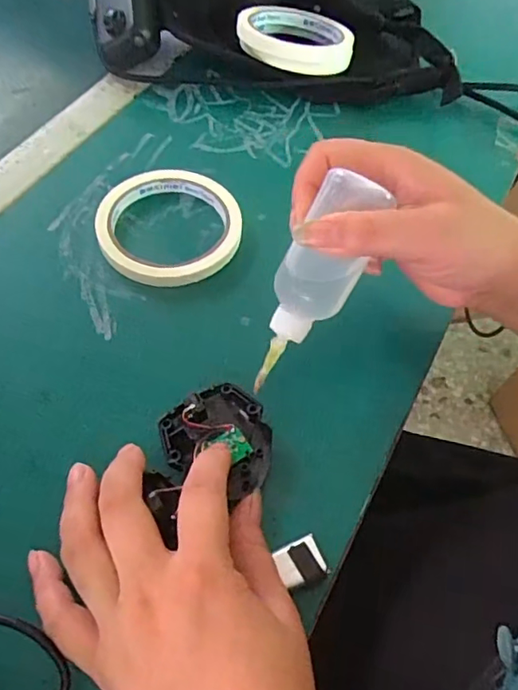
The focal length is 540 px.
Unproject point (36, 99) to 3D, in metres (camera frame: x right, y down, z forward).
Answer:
(-0.184, -0.203, 0.448)

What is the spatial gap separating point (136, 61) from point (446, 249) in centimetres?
32.5

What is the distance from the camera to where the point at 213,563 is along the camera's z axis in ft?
0.704

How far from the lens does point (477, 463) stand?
0.469m

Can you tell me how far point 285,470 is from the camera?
0.294 m

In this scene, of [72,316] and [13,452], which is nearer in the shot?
[13,452]

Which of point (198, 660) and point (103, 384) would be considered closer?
point (198, 660)

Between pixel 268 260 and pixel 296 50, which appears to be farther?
pixel 296 50

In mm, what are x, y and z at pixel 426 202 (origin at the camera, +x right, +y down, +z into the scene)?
(80, -68, 262)

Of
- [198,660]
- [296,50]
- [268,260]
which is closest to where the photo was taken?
[198,660]

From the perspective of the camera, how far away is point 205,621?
0.202 m

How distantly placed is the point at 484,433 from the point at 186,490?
102.1cm

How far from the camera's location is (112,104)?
1.451 ft

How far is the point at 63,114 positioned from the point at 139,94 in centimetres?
6.3

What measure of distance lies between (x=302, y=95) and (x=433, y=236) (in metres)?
0.258

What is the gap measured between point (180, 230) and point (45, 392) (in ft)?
0.472

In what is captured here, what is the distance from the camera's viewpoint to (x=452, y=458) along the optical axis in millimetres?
479

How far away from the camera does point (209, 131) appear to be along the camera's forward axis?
0.427m

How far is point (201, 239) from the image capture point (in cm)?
37.0

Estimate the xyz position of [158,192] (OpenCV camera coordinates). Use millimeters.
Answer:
(-72, -108, 387)

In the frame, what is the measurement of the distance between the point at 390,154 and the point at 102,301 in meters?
0.189

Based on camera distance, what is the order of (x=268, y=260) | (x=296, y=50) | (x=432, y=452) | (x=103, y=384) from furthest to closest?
(x=432, y=452) → (x=296, y=50) → (x=268, y=260) → (x=103, y=384)

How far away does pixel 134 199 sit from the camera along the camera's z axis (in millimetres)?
379
